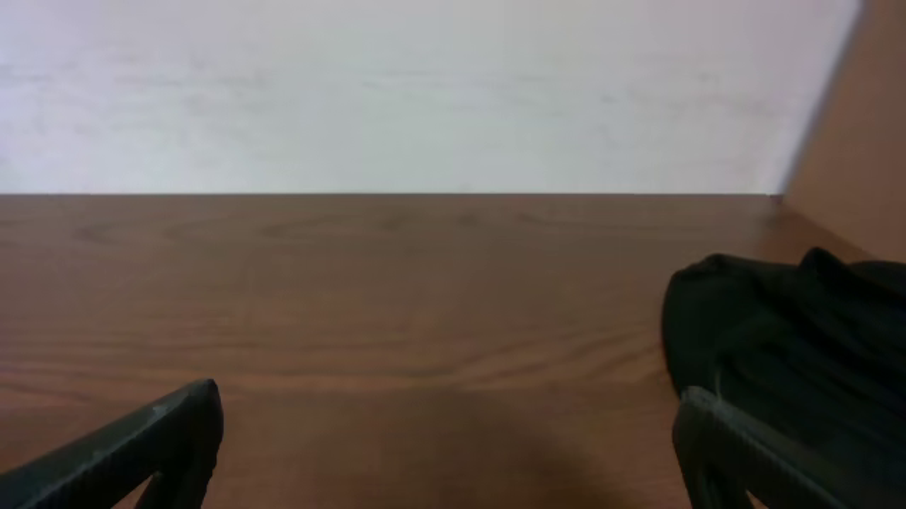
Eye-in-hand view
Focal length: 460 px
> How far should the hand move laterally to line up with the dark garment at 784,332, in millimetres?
Close to 243 millimetres to the right.
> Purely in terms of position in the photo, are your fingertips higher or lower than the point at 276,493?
In the photo, the fingertips appear higher than the point at 276,493.
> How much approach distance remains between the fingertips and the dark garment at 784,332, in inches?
8 inches or so.
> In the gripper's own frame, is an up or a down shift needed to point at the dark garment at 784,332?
It's down.
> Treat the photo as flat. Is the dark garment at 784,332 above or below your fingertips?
In the photo, the dark garment at 784,332 is above the fingertips.
